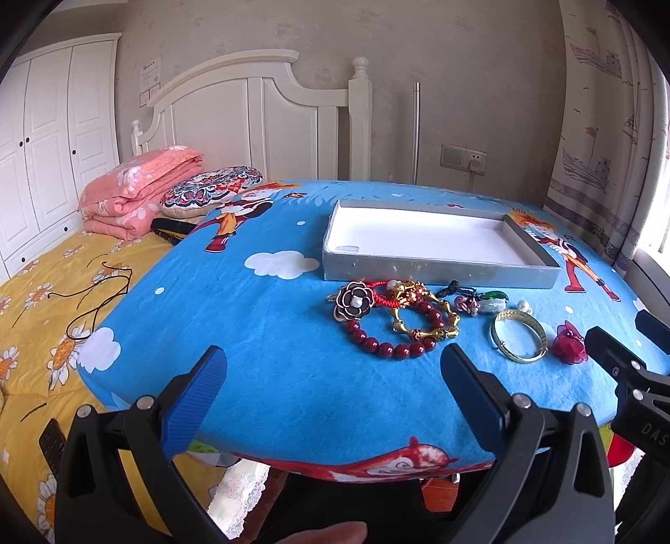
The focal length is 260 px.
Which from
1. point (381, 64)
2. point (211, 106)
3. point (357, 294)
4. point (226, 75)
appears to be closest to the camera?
point (357, 294)

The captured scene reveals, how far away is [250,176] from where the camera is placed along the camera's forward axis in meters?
0.763

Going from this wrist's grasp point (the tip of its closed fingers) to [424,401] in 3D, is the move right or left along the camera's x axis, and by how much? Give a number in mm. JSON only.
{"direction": "right", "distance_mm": 60}

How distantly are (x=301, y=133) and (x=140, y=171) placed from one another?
0.676 meters

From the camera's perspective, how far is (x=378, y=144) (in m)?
0.863

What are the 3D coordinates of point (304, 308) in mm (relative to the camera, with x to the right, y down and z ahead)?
(-26, 29, 230)

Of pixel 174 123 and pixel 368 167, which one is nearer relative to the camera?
pixel 368 167

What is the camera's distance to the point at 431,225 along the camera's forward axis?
1.209 feet

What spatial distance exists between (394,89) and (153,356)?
98.9 centimetres

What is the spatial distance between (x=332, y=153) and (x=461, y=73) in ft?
1.928

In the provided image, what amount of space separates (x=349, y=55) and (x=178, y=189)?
773 millimetres

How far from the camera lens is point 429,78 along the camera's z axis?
0.663 meters

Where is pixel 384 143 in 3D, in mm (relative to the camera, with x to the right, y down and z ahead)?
(185, -487, 853)

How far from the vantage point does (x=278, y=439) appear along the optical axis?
0.130m

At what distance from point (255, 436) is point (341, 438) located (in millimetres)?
52

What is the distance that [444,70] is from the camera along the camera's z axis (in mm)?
626

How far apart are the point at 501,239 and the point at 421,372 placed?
0.291 metres

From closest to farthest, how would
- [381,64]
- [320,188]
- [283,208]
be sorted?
[283,208] < [320,188] < [381,64]

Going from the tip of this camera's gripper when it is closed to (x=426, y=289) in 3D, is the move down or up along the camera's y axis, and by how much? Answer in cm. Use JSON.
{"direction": "up", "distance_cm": 2.2}

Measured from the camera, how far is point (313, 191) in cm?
51.4

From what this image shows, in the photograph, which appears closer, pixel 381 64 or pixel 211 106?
pixel 381 64

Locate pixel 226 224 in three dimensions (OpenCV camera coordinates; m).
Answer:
(-0.179, -0.085, 0.399)

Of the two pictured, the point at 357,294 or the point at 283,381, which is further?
the point at 357,294

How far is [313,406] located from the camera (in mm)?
151

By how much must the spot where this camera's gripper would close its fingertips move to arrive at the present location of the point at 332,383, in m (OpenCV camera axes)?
(-0.001, 0.039, 0.035)

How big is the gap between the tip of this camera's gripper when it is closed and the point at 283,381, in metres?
0.063

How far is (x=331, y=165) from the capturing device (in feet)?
3.017
